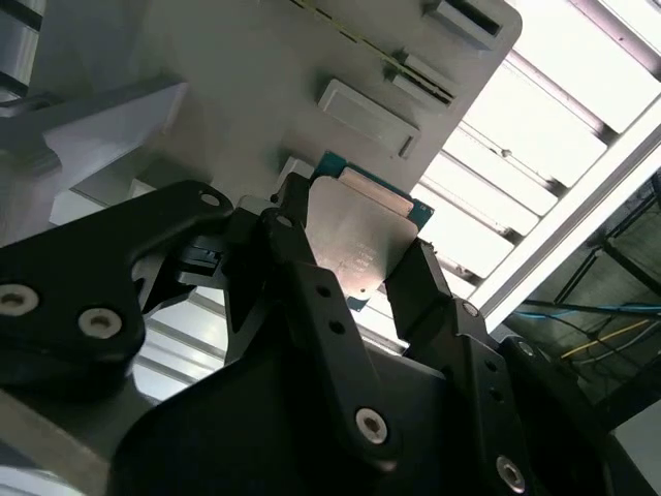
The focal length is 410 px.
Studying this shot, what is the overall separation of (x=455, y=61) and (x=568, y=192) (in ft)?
0.374

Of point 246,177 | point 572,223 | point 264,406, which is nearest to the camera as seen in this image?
point 264,406

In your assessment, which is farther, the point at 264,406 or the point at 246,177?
the point at 246,177

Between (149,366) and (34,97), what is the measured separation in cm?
20.9

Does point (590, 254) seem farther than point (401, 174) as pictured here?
Yes

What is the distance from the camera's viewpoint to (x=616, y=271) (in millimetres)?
1235

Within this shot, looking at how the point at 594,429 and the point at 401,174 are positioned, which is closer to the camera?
the point at 594,429

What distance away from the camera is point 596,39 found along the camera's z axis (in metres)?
0.217

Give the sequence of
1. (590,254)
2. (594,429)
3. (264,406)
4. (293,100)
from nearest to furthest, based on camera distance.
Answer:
(264,406), (594,429), (293,100), (590,254)

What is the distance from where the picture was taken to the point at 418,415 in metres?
0.077

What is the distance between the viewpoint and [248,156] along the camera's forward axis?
240 mm

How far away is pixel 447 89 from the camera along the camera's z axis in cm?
20.1

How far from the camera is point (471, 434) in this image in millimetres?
72

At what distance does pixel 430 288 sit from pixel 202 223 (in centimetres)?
7.2

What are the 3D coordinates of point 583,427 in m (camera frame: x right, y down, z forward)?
(0.055, 0.039, 0.088)

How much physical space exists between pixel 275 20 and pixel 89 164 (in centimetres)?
12.1

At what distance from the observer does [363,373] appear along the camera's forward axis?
0.071 m

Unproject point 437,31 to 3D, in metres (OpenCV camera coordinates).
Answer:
(0.056, -0.110, 0.209)

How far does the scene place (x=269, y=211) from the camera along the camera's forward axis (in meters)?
0.113

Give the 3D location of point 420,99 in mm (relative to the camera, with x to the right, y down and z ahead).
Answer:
(46, -73, 204)

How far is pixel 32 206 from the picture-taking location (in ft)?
0.364

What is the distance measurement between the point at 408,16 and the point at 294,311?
7.33 inches

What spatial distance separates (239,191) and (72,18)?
0.398 feet
